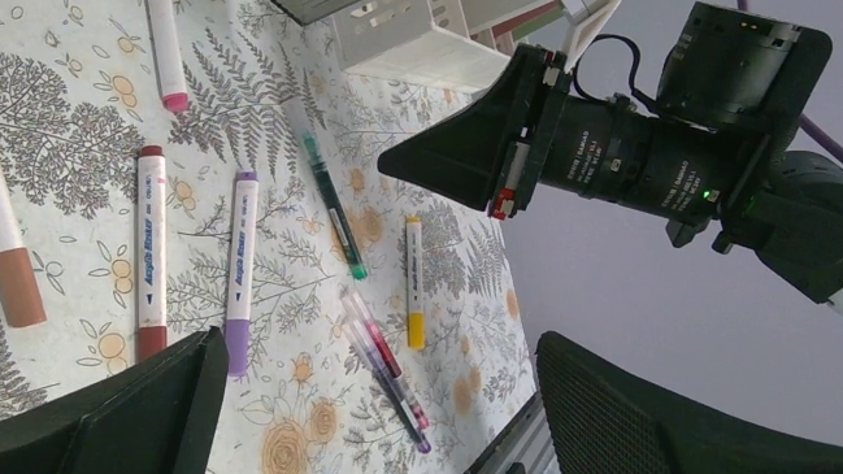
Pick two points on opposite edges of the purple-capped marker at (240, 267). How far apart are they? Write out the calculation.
Actual span ≈ 12.2 cm
Endpoints: (234, 376), (246, 172)
Span in pixels = sqrt((246 - 234)^2 + (376 - 172)^2) = 204 px
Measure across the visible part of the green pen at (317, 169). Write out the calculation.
Actual span ≈ 14.2 cm
Endpoints: (289, 100), (362, 278)
Span in pixels = sqrt((362 - 289)^2 + (278 - 100)^2) = 192 px
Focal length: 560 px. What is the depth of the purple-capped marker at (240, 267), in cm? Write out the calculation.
Distance = focal length * actual span / span in pixels = 560 * 12.2 / 204 = 33.5 cm
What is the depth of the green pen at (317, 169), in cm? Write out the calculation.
Distance = focal length * actual span / span in pixels = 560 * 14.2 / 192 = 41.4 cm
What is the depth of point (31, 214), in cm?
23.3
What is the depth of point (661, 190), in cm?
32.4
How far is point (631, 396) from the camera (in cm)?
9.5
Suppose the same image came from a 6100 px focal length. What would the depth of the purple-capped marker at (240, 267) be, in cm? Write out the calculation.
Distance = focal length * actual span / span in pixels = 6100 * 12.2 / 204 = 364.8 cm
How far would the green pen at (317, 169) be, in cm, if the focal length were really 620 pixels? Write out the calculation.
Distance = focal length * actual span / span in pixels = 620 * 14.2 / 192 = 45.9 cm
